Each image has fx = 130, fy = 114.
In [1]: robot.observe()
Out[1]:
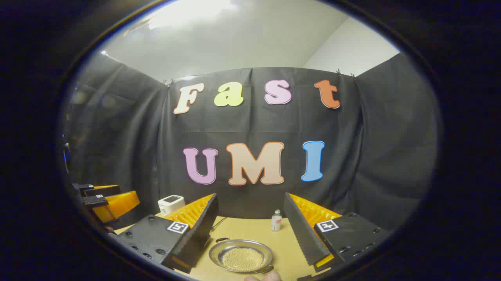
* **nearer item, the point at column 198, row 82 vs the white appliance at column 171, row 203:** The white appliance at column 171, row 203
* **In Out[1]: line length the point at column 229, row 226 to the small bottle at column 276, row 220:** 30.9cm
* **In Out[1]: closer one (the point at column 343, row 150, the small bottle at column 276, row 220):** The small bottle at column 276, row 220
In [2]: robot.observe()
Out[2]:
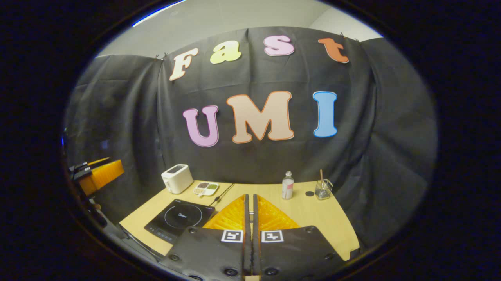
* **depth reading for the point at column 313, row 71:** 58.2cm
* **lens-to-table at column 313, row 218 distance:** 43.8cm
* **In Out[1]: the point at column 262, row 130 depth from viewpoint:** 82.5cm
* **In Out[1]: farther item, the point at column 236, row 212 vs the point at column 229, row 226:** The point at column 236, row 212
